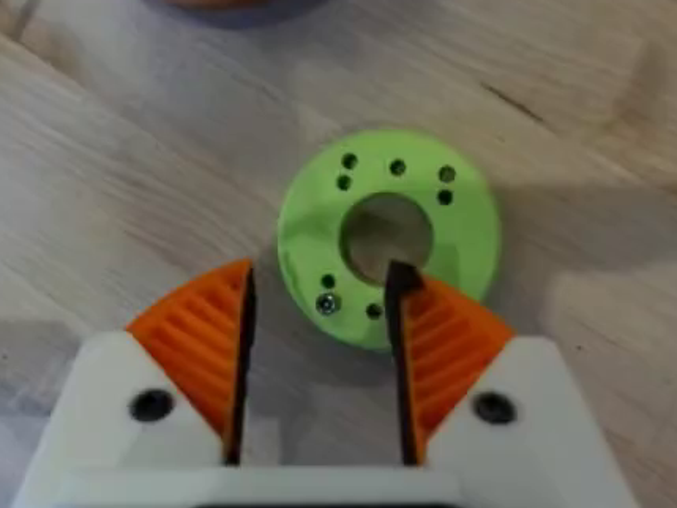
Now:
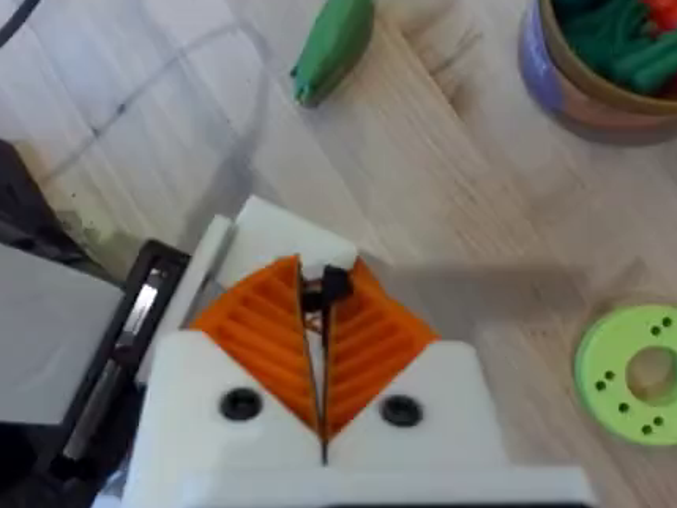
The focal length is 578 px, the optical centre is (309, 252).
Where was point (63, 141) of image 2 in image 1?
out of view
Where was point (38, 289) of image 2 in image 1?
out of view
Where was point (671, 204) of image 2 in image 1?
[402, 65]
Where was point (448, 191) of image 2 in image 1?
[103, 187]
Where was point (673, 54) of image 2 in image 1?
out of view
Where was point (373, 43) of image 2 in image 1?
out of view
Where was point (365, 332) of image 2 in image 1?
on the gripper
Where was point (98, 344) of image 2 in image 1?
out of view
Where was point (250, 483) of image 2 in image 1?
on the gripper
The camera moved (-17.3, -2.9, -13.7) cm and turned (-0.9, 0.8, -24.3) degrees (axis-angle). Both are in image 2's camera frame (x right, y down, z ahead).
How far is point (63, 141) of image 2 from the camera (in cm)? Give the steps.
In image 1: out of view, so can't triangulate
Estimated depth ≈ 44.1 cm
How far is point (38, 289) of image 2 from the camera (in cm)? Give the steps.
In image 1: out of view, so can't triangulate
Estimated depth ≈ 19.8 cm
